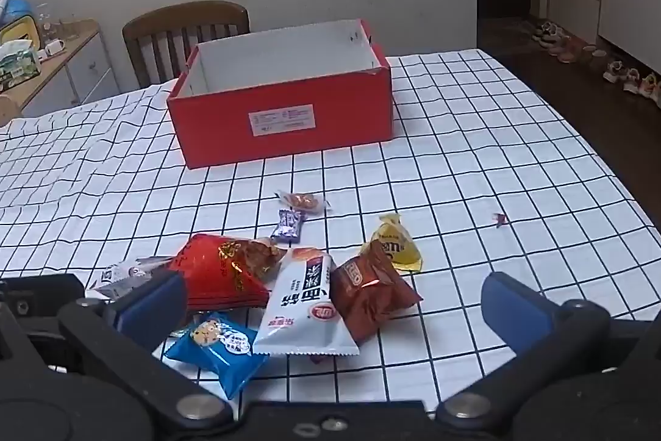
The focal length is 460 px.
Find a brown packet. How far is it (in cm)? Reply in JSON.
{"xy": [371, 291], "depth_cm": 32.9}
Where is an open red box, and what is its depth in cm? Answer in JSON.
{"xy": [285, 114], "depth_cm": 55.3}
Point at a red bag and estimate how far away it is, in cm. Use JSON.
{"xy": [224, 270], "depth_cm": 35.2}
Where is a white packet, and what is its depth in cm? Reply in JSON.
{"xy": [307, 304], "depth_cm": 31.0}
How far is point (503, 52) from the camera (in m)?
2.661
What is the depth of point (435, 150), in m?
0.566
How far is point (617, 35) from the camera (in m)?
2.171
